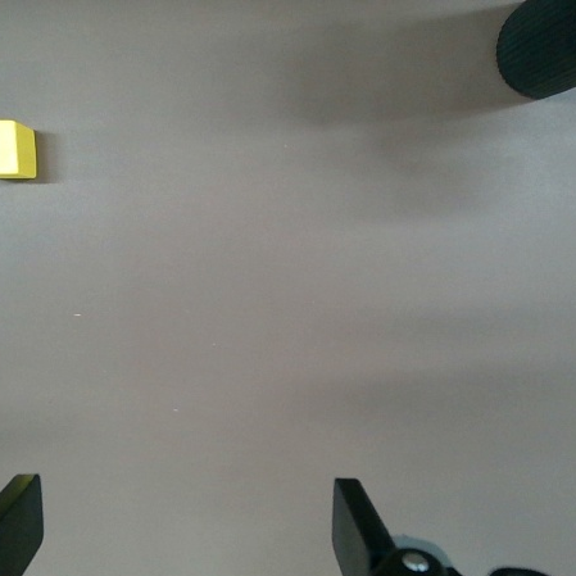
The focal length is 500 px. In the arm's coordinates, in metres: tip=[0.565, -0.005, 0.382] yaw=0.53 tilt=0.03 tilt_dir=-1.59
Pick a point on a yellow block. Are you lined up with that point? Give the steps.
Yellow block: pixel (0, 146)
Spot straight below the gripper: (217, 315)
Gap right in the picture ≈ -0.201 m
Gap up in the picture ≈ 0.172 m
Picture right, in the arm's axes = (cos(yaw), sin(yaw)) = (cos(0.53), sin(0.53)) = (0.863, 0.506)
Picture up, in the arm's axes = (-sin(yaw), cos(yaw)) = (-0.506, 0.863)
Move = gap right × picture right + gap up × picture up = -0.201 × (0.863, 0.506) + 0.172 × (-0.506, 0.863) = (-0.260, 0.047) m
Target = tip + move = (0.565, -0.005) + (-0.260, 0.047) = (0.305, 0.042) m
Distance to move = √((-0.260)² + 0.047²) = 0.264 m
Lined up (within 0.02 m)? 0.264 ≥ 0.02, so no
